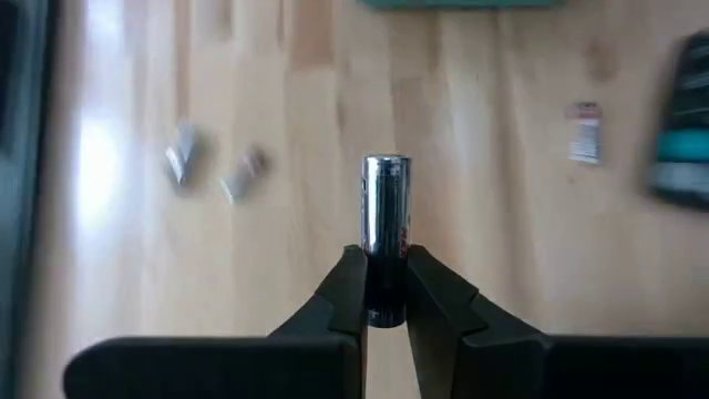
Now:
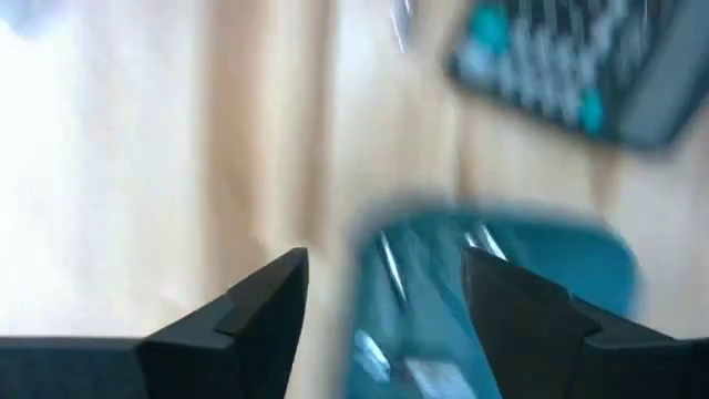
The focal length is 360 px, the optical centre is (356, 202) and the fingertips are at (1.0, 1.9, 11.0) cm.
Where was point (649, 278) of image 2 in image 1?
out of view
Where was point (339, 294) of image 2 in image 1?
out of view
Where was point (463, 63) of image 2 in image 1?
[672, 183]
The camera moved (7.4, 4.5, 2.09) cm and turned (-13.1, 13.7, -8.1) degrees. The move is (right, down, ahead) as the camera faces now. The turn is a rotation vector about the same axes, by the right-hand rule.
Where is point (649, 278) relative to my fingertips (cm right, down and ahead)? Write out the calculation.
Same point in image 1: out of view, so can't triangulate
Depth ≈ 26.4 cm
Right of the camera ≈ 21.8 cm
Down from the camera ≈ 5.7 cm
Offset = (right, down, depth) - fingertips = (21.8, 5.7, 26.4) - (1.0, 1.9, 11.0) = (20.8, 3.8, 15.4) cm
Between the fingers? no
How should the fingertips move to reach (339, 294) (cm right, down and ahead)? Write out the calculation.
Same point in image 1: out of view, so can't triangulate
Depth ≈ 25.6 cm
Right of the camera = (x - centre x) × depth / focal length = (339 - 356) × 25.6 / 360 = -1.2 cm
Down from the camera = (y - centre y) × depth / focal length = (294 - 202) × 25.6 / 360 = 6.5 cm
Offset = (right, down, depth) - fingertips = (-1.2, 6.5, 25.6) - (1.0, 1.9, 11.0) = (-2.2, 4.6, 14.6) cm
Between the fingers? no
